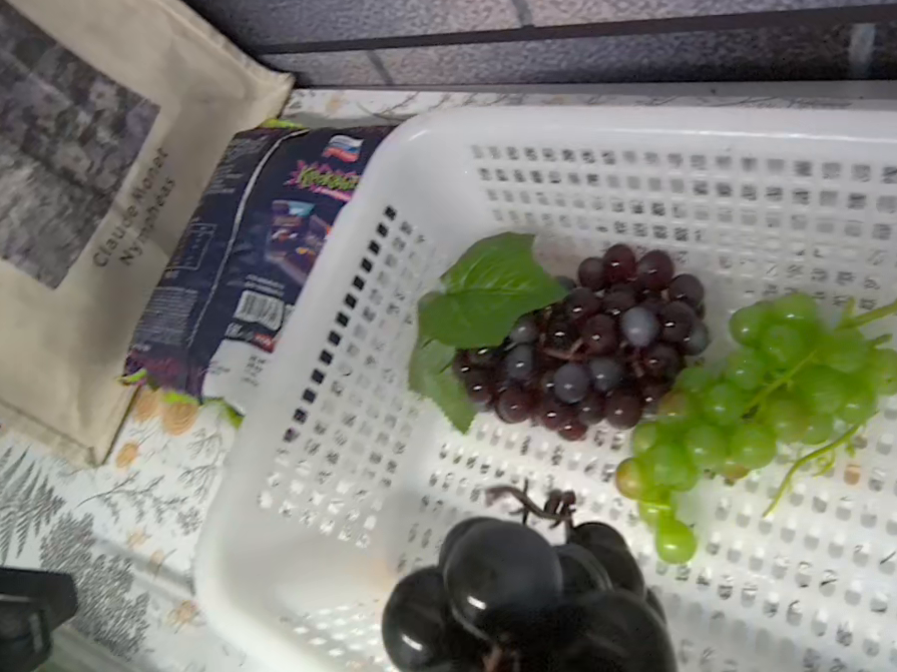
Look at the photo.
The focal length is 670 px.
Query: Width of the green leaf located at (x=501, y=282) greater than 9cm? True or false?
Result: false
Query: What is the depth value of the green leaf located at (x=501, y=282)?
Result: 35.2cm
